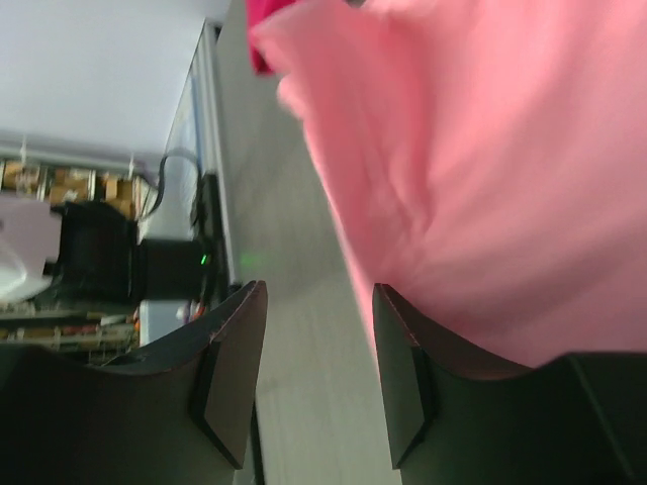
Point (377, 418) closer than point (67, 163)?
Answer:
Yes.
If I'm looking through this camera, how far away is point (54, 270) in centimeters? Just the number.
Answer:
27.5
Report the point-to-point distance between point (377, 418) and point (373, 224). I need it in centimeters. Just the number.
Answer:
8.6
does the camera sit more than 4 centimetres from point (431, 344)
Answer:
Yes.
is point (373, 224) behind point (197, 25) depth-wise
Answer:
No.
